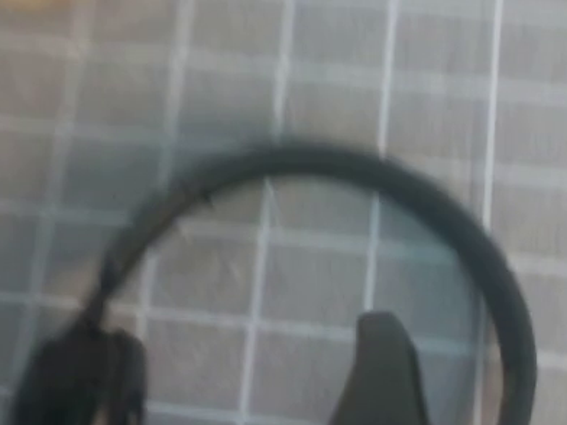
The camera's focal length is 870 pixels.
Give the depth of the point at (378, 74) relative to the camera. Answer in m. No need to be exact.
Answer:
about 0.48 metres
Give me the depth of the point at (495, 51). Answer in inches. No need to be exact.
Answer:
about 19 inches
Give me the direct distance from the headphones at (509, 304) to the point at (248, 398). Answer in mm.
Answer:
about 136 millimetres
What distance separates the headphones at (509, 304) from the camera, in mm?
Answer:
about 422 millimetres
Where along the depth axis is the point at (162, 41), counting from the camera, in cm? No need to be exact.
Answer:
about 49 centimetres
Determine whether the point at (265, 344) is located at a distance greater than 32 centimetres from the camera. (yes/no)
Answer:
yes
